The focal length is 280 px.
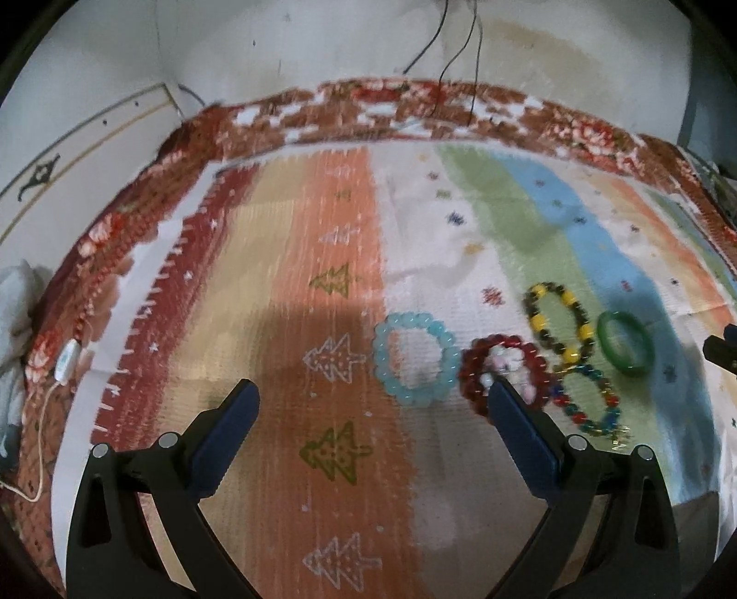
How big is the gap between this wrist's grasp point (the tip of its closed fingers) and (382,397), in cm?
5.0

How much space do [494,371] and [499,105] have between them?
789 millimetres

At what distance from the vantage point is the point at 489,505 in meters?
0.124

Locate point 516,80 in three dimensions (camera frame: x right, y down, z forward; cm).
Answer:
(46.4, -72.7, 61.1)

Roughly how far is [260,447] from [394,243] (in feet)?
0.692

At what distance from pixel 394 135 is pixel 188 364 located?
0.506 m

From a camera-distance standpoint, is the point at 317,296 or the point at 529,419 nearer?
the point at 529,419

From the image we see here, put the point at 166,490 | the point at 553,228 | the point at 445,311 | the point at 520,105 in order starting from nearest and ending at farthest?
the point at 166,490, the point at 445,311, the point at 553,228, the point at 520,105

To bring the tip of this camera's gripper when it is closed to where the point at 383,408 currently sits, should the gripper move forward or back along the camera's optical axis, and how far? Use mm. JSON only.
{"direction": "forward", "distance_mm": 38}

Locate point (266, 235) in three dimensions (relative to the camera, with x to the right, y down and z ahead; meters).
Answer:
(-0.117, -0.076, 0.287)

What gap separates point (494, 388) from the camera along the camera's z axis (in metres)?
0.106

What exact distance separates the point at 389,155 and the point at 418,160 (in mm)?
49

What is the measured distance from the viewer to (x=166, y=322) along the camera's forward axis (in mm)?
215

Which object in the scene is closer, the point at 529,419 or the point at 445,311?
the point at 529,419

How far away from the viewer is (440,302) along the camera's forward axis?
0.726 ft

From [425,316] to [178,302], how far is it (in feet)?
0.764

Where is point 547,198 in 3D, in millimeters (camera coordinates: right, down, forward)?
(261, -158, 343)

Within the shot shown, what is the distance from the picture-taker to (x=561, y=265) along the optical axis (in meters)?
0.250

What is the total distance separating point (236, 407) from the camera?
3.51 inches

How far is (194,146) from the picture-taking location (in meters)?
0.518

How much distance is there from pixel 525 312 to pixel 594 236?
0.207 m

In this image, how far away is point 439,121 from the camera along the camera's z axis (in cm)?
54.3

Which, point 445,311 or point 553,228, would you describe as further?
point 553,228

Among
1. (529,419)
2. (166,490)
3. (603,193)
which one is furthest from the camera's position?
(603,193)

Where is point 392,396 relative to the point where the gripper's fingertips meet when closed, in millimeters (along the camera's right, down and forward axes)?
(13, 24, 44)

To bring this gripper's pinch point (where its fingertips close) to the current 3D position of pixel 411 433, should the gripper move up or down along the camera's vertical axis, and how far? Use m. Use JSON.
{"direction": "down", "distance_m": 0.043}

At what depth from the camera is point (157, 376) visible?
179mm
